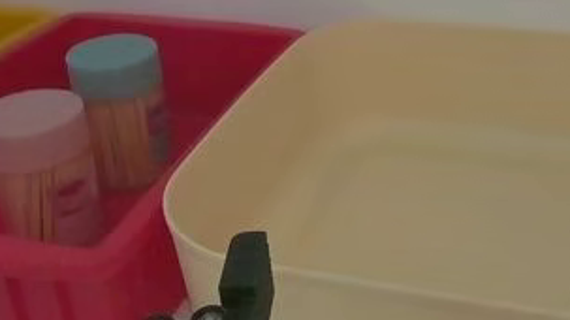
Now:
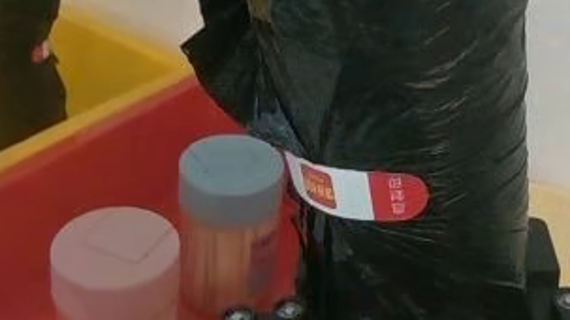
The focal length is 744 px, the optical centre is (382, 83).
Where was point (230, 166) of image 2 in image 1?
[109, 51]
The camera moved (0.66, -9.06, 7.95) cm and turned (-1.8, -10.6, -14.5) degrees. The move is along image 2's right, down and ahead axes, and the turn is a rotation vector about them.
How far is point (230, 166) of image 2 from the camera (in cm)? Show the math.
Same point in image 1: (109, 51)
Lens distortion: small
With the camera's turn undone = (109, 51) rotated by (1.8, 10.6, 14.5) degrees = (273, -18)
Disparity in y = -18 - 166 = -184 px
Pixels from centre = -18 - 83 = -101 px
Depth = (focal length × move down - pixels from centre × move ahead) / disparity = (744 × (-9.06) - (-101) × 7.95) / (-184) = (-6740.64 - (-802.95)) / (-184) = -5937.69 / (-184) = 32.3 cm
